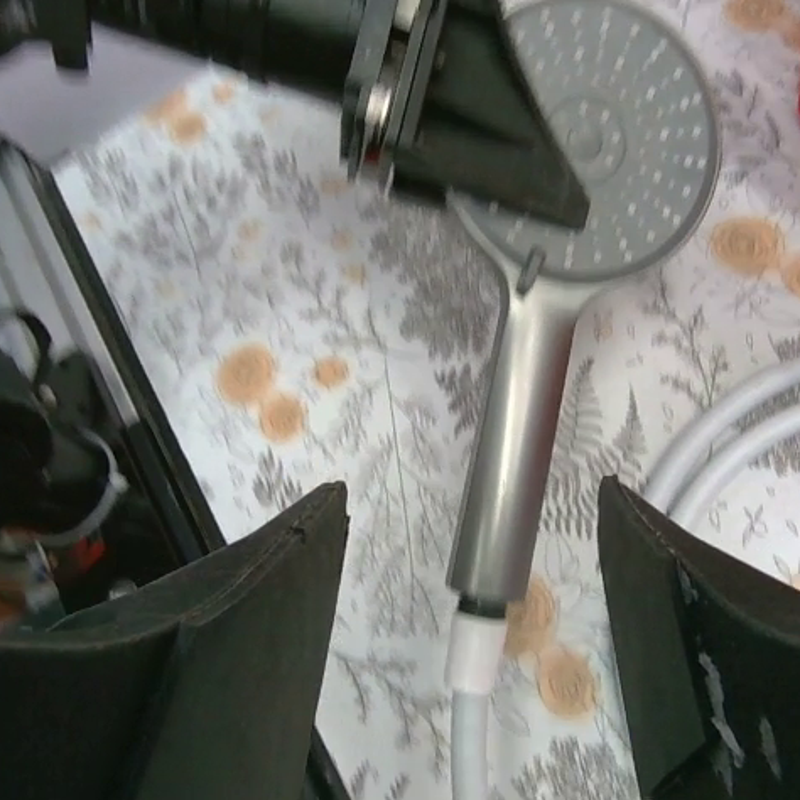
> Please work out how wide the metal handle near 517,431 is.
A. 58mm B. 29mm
B. 29mm
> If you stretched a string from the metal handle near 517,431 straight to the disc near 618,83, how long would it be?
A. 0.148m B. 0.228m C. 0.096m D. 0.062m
A. 0.148m
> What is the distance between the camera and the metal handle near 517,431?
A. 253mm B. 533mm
A. 253mm
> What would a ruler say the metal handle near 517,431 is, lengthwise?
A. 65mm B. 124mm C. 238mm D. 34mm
B. 124mm
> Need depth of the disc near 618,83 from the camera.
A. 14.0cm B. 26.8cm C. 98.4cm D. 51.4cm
B. 26.8cm
